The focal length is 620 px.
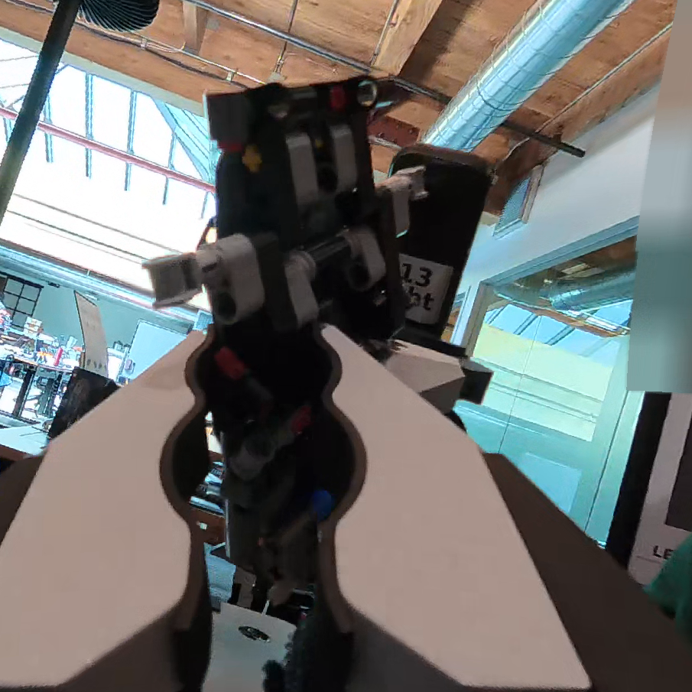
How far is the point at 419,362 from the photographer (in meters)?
0.185

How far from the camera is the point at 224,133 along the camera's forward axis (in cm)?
11.8

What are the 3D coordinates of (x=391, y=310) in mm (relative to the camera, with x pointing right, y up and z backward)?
(10, 8, -164)

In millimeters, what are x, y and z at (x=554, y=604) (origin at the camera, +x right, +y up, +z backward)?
(23, -30, -72)

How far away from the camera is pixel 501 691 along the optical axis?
6.2 centimetres

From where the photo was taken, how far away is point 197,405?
0.330 feet

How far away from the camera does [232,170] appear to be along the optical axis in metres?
0.122

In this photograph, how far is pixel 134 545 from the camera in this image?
0.241 ft

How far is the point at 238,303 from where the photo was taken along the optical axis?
4.72 inches

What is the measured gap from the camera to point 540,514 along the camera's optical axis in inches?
3.35

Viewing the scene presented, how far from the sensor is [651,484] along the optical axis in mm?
704
